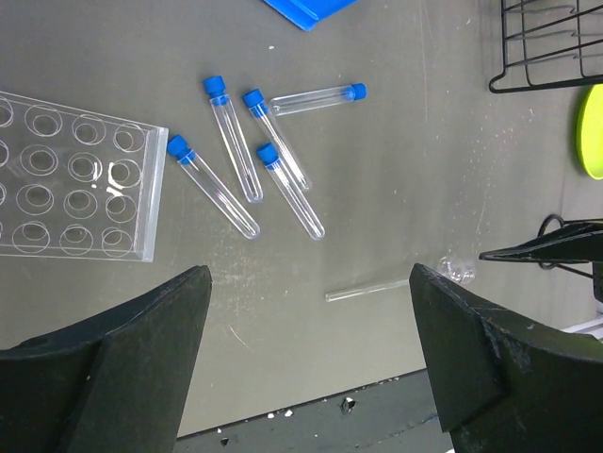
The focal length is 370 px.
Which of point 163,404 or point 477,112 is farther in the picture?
point 477,112

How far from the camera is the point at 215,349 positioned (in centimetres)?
27.0

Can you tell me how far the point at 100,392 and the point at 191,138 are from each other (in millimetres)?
194

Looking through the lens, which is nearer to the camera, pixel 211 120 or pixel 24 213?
pixel 24 213

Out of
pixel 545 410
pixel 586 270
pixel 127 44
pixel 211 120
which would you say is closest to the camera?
pixel 545 410

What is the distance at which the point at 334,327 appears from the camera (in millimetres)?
329

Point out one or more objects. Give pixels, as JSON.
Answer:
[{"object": "clear plastic tube rack", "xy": [71, 179]}]

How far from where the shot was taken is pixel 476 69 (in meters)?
0.393

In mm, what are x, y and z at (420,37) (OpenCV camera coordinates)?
(107, -178, 342)

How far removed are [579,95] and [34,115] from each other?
650 mm

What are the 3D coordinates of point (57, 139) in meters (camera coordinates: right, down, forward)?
(-0.137, -0.048, 0.201)

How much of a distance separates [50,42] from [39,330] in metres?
0.159

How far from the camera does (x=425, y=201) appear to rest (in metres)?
0.375

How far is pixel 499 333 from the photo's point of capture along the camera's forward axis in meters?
0.078

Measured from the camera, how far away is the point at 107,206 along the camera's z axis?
0.715 ft

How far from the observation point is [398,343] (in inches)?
14.98

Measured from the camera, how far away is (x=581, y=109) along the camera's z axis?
0.521m

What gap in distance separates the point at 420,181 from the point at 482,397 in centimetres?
30.3
